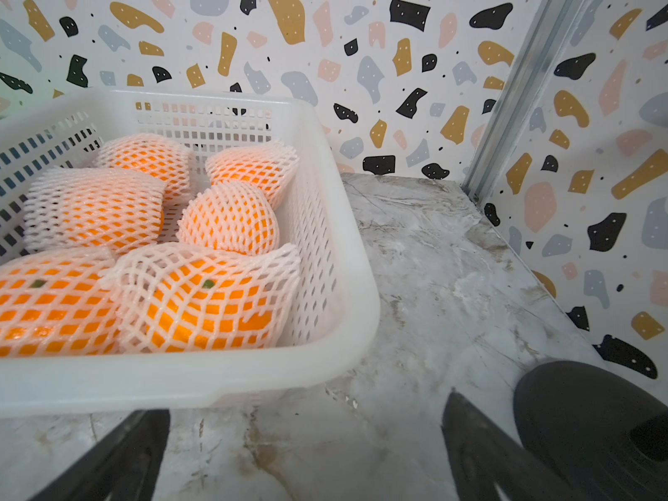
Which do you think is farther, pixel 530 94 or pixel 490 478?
pixel 530 94

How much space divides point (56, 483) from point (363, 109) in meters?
0.451

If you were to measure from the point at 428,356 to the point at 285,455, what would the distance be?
0.126 metres

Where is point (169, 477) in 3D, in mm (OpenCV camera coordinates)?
(-90, 116, 146)

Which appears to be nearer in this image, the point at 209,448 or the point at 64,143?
the point at 209,448

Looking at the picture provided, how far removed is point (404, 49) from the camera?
0.381m

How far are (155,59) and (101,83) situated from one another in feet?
0.318

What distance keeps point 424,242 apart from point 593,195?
175 millimetres

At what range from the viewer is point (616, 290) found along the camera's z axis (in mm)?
302

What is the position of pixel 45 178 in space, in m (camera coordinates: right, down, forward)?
(-0.232, -0.054, 0.203)

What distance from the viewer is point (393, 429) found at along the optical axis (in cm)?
18.6

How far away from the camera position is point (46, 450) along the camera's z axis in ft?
0.468

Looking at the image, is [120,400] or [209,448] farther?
[209,448]

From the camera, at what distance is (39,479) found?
134 mm

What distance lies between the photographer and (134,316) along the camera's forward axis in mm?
145

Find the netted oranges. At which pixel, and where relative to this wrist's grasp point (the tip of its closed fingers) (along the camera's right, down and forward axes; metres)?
(228, 219), offset (-0.076, -0.073, 0.122)

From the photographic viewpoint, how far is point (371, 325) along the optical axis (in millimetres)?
110

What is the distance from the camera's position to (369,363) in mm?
217
